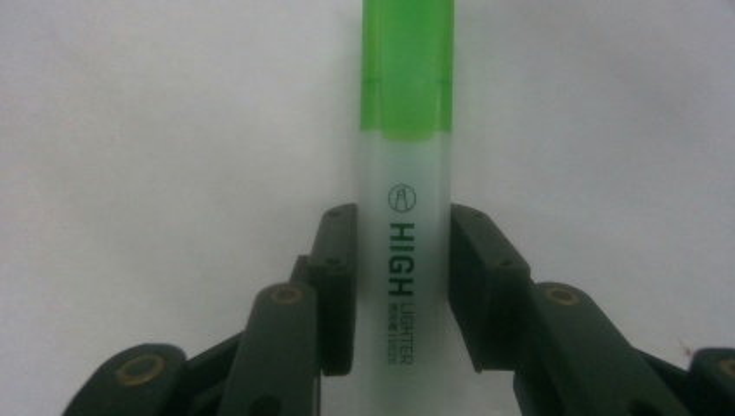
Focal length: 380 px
### distance camera the spot at pixel (37, 25)
about 12.7 cm

### Identify the one closer to the camera: the spot at pixel (186, 175) or the spot at pixel (392, 179).
the spot at pixel (392, 179)

### What depth would a depth sensor at the camera report for the spot at pixel (578, 170)?
about 11.9 cm

### For this image, determine the depth of the spot at pixel (498, 89).
about 12.0 cm

### the depth at the spot at pixel (75, 340)?
about 13.0 cm

### In this picture, how far from the camera is the spot at pixel (351, 115)?
about 12.3 cm

